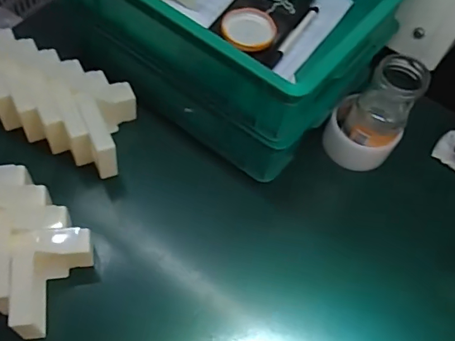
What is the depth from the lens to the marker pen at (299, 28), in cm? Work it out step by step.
Edges: (317, 7), (280, 52)
Actual size across the view: about 6.8 cm
Size in the image = sqrt((317 - 280)^2 + (52 - 7)^2) = 58 px
Focal length: about 450 px
Depth = focal length * actual size / size in the image = 450 * 6.8 / 58 = 52.8 cm
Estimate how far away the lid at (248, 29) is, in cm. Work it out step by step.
Edges: (220, 29), (276, 29)
Actual size across the view: about 6.2 cm
Size in the image = 276 - 220 = 56 px
Depth = focal length * actual size / size in the image = 450 * 6.2 / 56 = 49.8 cm
